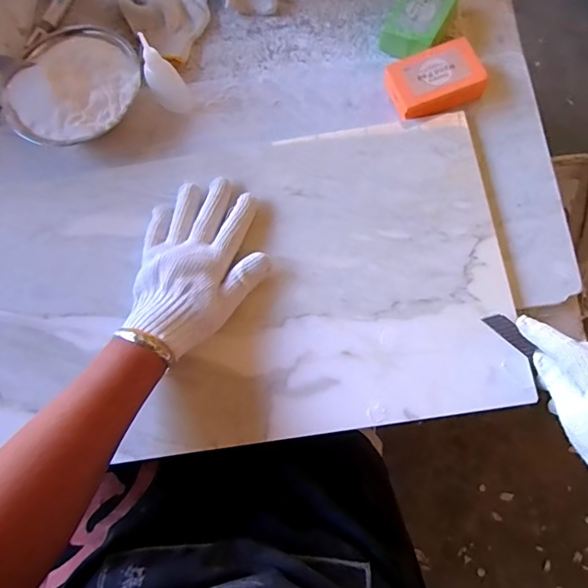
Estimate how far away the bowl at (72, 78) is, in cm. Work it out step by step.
Opposite edges: (5, 84), (142, 83)
Real size ≈ 15.2 cm
Size in pixels = √((142 - 5)² + (84 - 83)²) = 137 px
Focal length ≈ 460 px
Depth = focal length × real size / size in pixels = 460 × 15.2 / 137 = 51.0 cm
